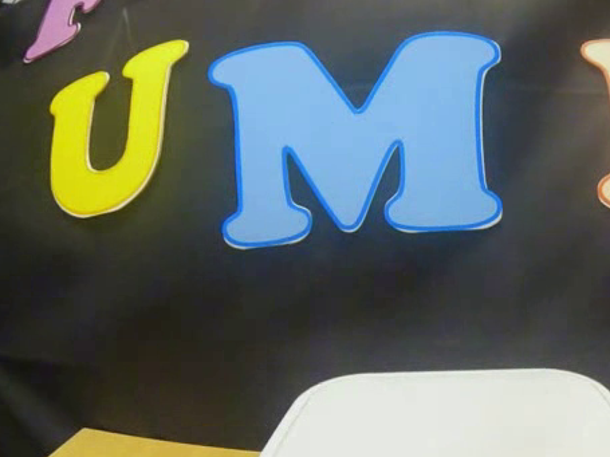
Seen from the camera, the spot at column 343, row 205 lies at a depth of 20.3 inches.
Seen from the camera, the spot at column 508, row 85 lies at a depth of 18.2 inches.
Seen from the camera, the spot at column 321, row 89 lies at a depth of 20.5 inches.
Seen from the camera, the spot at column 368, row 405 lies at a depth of 9.2 inches.
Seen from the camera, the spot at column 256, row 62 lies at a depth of 21.5 inches.
